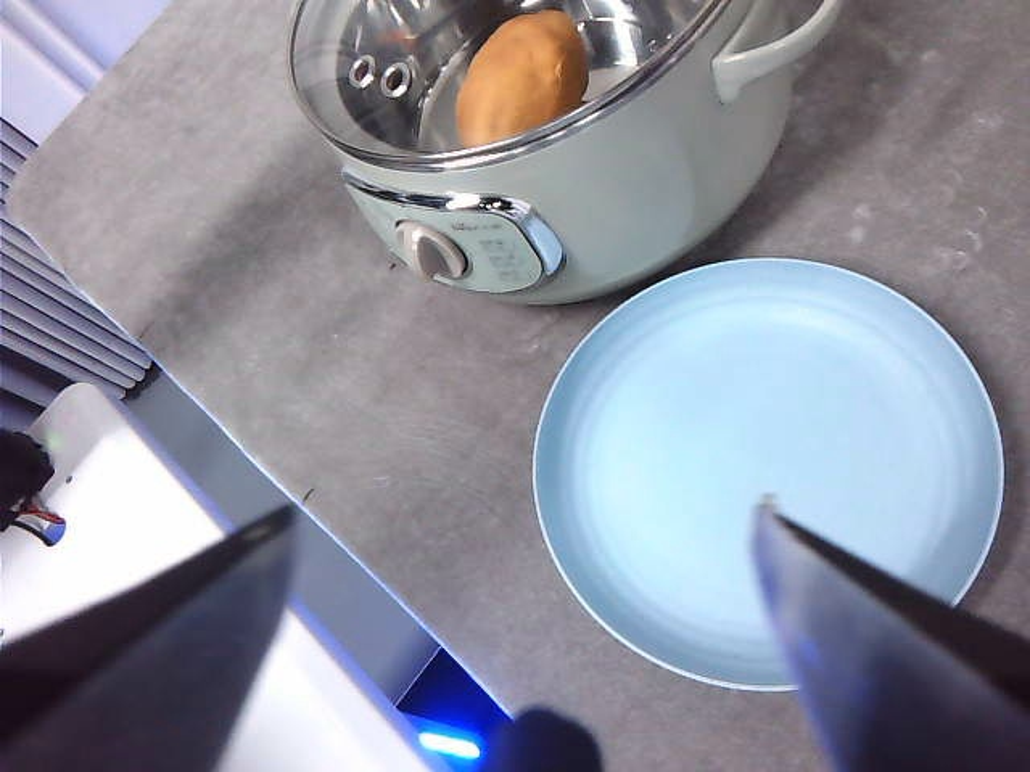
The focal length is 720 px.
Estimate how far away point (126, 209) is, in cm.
62.1
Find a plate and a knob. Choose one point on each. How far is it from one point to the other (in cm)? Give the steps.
Plate: pixel (789, 378), depth ≈ 35.5 cm
Knob: pixel (430, 253), depth ≈ 35.6 cm
Gap in the image plane ≈ 18.6 cm
Depth gap = 35.6 - 35.5 = 0.1 cm
Total distance = √(gap in the image plane² + depth gap²) = √(18.6² + 0.1²) = 18.6 cm
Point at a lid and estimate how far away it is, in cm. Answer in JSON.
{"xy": [377, 65], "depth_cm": 40.2}
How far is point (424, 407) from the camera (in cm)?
43.0
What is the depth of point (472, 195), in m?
0.321
